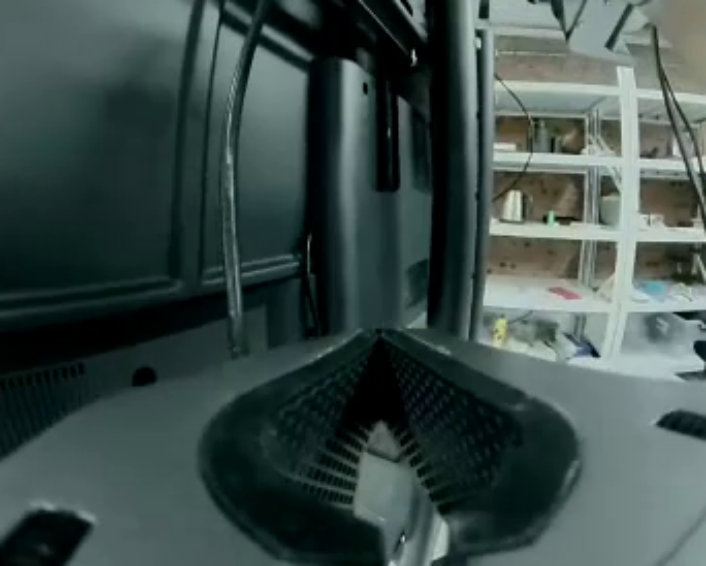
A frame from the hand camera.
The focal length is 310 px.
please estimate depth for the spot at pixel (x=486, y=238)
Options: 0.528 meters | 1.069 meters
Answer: 0.528 meters
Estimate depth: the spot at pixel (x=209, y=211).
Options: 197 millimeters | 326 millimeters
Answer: 197 millimeters
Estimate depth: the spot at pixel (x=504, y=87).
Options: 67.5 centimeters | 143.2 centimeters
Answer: 143.2 centimeters
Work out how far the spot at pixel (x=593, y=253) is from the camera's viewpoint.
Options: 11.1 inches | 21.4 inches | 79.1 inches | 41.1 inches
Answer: 79.1 inches
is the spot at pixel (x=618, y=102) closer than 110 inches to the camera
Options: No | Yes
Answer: Yes
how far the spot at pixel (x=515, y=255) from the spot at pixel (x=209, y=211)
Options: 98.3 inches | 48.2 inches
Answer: 98.3 inches
